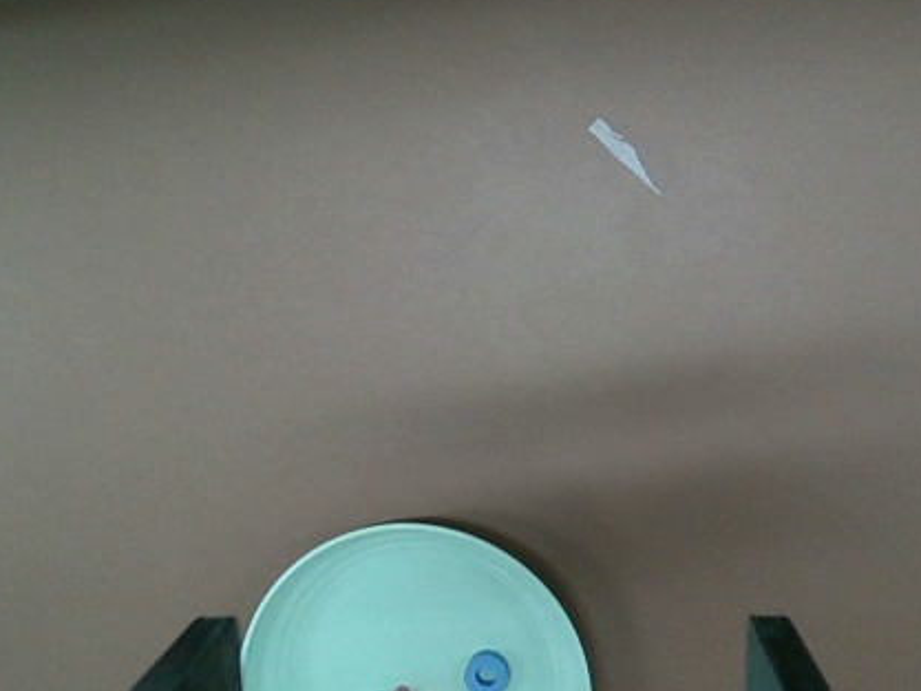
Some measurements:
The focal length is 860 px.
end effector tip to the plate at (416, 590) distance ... 342 mm
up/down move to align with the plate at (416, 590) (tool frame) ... down 124 mm
